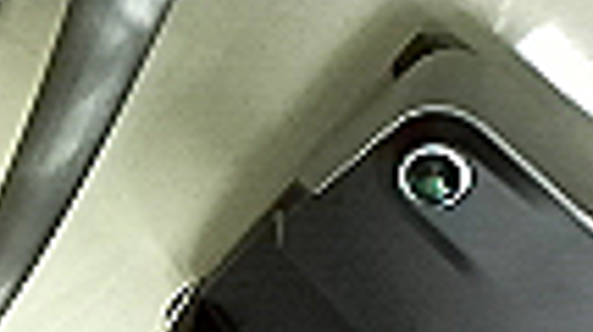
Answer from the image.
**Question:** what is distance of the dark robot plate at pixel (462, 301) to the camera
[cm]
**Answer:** 42.9 centimetres

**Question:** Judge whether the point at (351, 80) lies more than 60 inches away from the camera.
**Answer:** no

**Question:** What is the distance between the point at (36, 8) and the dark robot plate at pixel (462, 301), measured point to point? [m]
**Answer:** 0.814 metres

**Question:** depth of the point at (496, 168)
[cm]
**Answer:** 38.5 centimetres

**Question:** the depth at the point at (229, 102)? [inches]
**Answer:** 29.8 inches

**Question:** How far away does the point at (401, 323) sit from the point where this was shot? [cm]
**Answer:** 46.0 centimetres

